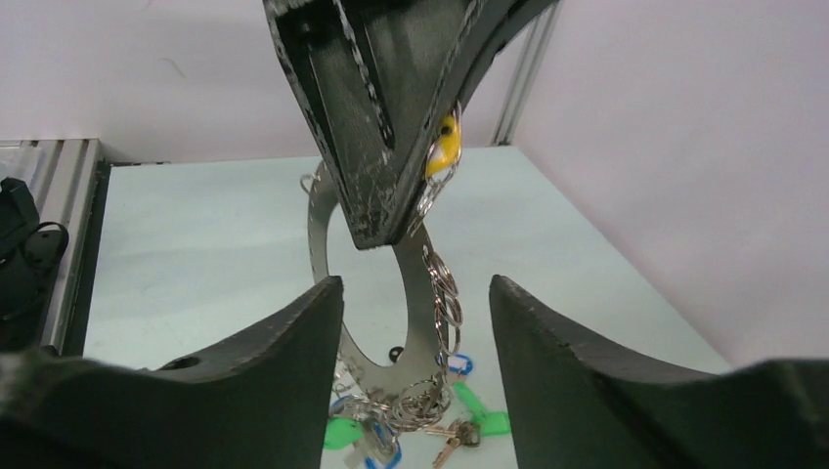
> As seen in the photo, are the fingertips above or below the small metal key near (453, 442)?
above
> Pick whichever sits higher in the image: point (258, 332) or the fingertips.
the fingertips
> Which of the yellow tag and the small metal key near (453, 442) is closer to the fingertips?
the yellow tag
